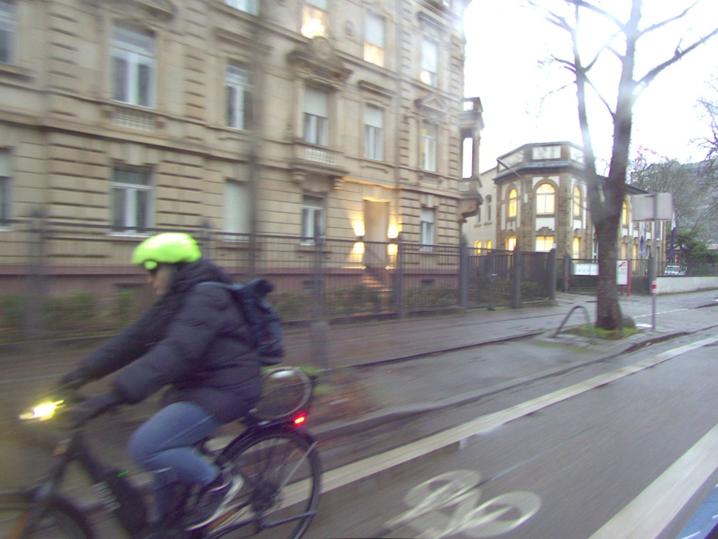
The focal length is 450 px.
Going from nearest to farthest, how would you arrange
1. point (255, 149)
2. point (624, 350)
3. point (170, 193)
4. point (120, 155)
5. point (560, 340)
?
1. point (255, 149)
2. point (624, 350)
3. point (560, 340)
4. point (120, 155)
5. point (170, 193)

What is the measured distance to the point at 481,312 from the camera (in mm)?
13380

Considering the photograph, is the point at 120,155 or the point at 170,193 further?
the point at 170,193

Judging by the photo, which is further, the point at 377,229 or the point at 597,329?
the point at 377,229

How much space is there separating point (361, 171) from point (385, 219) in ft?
8.35

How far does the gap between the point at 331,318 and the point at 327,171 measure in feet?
26.5

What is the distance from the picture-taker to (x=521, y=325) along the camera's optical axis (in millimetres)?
11015

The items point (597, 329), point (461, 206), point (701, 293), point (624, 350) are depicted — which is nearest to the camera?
point (624, 350)

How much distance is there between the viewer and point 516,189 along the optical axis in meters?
32.3

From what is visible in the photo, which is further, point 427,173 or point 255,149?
point 427,173

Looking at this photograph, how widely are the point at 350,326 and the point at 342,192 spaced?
8.74 metres

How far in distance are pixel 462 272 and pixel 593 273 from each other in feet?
53.7

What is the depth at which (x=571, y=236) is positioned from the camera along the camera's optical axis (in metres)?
29.5

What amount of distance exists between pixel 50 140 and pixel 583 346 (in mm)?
13628

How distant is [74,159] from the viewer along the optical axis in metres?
12.1

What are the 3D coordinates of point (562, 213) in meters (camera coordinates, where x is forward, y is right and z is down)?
(29.37, 13.69, -3.65)

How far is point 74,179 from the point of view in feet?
39.6

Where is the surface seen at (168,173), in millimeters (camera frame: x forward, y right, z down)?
(13504, -5699, -2769)

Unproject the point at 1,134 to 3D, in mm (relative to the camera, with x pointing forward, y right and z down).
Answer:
(11254, -8799, -3210)

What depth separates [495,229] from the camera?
34836mm

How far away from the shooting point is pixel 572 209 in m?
29.5

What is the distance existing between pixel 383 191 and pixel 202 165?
7.76m

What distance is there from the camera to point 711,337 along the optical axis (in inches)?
390
